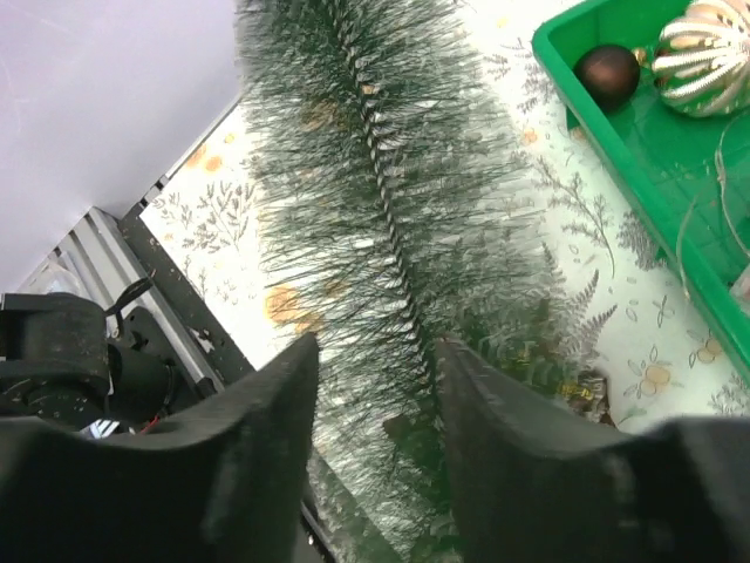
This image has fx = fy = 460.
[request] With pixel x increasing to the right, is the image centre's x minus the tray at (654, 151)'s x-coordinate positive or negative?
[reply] negative
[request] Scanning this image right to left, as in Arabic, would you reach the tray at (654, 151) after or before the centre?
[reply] before
